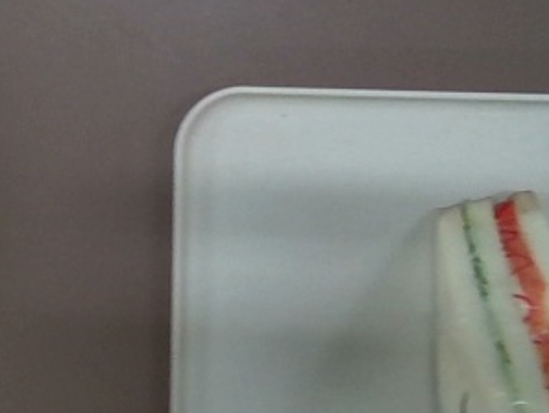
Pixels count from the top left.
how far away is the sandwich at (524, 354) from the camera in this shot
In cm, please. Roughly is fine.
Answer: about 33 cm
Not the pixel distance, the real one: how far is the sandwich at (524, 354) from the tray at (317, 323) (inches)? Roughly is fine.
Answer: about 4 in
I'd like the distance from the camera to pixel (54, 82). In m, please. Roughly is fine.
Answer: about 0.37 m
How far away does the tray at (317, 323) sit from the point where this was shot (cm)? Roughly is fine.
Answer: about 40 cm
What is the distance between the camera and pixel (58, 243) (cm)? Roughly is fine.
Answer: about 39 cm
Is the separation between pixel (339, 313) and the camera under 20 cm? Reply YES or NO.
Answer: NO
